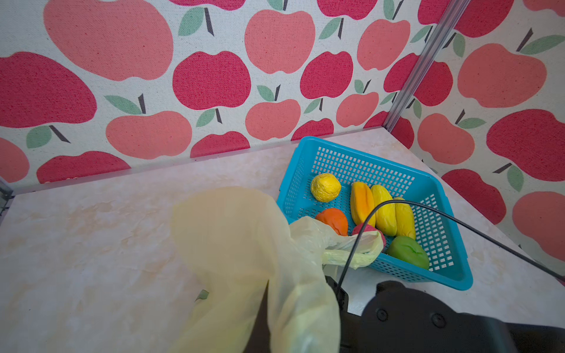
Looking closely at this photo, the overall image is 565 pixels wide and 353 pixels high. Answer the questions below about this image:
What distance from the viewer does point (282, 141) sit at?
0.699 meters

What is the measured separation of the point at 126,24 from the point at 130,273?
429mm

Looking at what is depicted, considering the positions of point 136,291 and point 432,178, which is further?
point 432,178

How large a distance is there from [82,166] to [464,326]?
70.8 cm

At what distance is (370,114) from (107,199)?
87.9 centimetres

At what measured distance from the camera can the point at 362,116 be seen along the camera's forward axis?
2.575ft

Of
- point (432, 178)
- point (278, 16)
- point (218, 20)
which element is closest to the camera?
point (218, 20)

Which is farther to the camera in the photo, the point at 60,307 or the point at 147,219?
the point at 147,219

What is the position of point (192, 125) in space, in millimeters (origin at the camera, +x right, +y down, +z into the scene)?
(-233, -119, 537)

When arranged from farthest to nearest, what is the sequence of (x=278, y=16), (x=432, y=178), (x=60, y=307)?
(x=432, y=178)
(x=278, y=16)
(x=60, y=307)

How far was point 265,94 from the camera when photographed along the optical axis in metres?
0.564

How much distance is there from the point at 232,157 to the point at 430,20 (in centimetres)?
72.2

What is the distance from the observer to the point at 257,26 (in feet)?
1.466

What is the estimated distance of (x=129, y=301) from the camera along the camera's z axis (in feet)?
1.107

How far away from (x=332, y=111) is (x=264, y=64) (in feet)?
0.998

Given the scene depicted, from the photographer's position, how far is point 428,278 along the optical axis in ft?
1.077

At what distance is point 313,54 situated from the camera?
54.3 centimetres

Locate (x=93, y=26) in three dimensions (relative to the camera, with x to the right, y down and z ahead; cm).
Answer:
(-32.6, -24.0, 34.7)

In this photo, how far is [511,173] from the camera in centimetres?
54.8

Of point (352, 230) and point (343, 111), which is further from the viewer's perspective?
point (343, 111)

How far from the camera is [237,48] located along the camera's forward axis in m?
0.461

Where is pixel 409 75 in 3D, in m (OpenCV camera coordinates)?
(0.482, -0.336, 0.727)

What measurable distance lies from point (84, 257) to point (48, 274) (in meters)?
0.050
